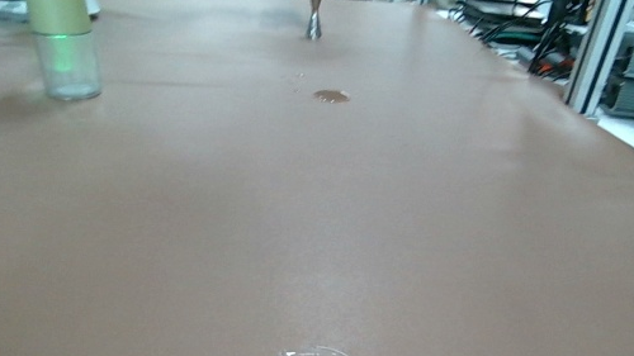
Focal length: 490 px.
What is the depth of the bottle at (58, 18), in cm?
58.5
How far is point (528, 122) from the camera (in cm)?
74.7
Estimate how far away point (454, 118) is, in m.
0.738
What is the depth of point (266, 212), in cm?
46.2
